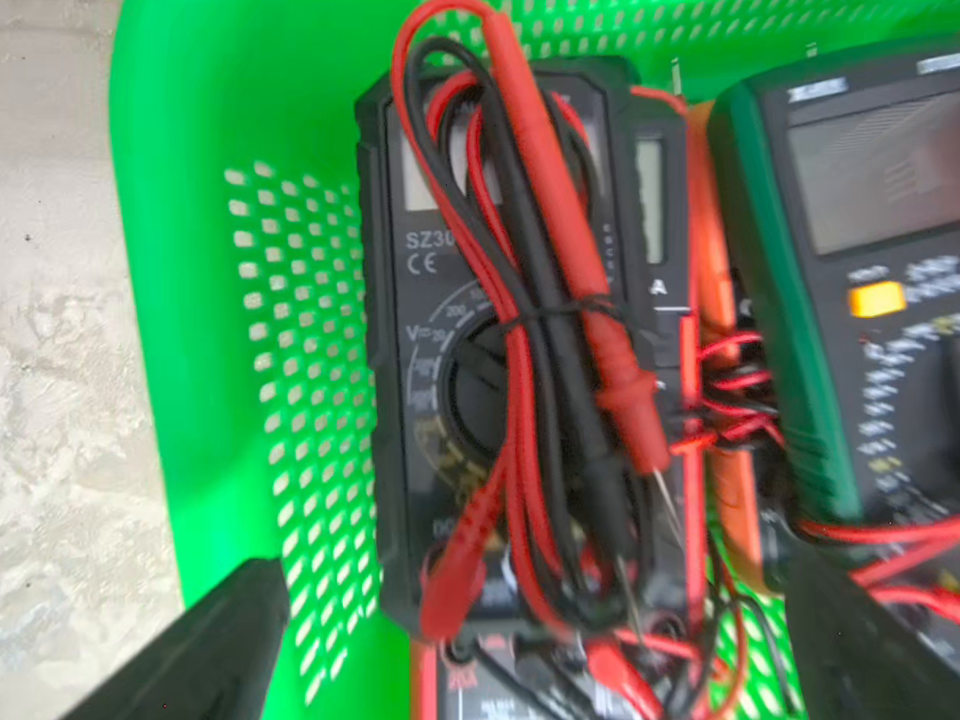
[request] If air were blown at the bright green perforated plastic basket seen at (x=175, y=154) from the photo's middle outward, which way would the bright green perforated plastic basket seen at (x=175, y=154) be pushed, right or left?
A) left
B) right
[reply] A
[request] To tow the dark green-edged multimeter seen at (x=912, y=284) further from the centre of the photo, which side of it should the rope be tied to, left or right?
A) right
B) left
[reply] A
